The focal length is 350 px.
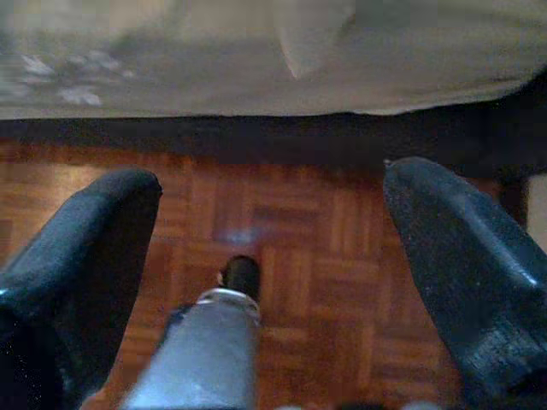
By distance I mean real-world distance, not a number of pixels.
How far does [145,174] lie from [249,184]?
589mm

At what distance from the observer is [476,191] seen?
72 mm

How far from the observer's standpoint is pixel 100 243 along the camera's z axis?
6.6cm

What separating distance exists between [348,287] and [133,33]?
22.52 inches

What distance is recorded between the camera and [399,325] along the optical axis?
67.4cm

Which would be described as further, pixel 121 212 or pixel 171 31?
pixel 171 31

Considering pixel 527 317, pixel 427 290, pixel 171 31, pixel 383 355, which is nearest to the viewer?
pixel 527 317

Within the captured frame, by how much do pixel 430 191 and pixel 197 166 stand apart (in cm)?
63.4

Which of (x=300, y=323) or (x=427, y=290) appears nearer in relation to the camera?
(x=427, y=290)

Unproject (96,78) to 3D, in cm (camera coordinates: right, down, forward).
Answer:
(-18.2, -12.8, 35.8)

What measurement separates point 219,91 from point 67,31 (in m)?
0.141

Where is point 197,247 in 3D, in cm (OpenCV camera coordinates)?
(-14.5, 9.4, 68.6)

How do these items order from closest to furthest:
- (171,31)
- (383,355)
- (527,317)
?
(527,317) < (171,31) < (383,355)

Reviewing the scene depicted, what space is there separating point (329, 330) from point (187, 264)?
0.313 meters

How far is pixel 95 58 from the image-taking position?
0.326 metres

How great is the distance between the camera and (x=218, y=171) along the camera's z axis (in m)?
0.683

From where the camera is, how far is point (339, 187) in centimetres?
68.0

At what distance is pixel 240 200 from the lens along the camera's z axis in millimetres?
683

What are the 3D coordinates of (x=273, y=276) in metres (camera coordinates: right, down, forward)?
(0.006, 0.152, 0.682)

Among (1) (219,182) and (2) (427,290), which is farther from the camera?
(1) (219,182)

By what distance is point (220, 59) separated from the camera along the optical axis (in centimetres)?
30.9

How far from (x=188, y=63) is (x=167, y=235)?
43.4 cm

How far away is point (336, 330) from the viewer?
68.0cm
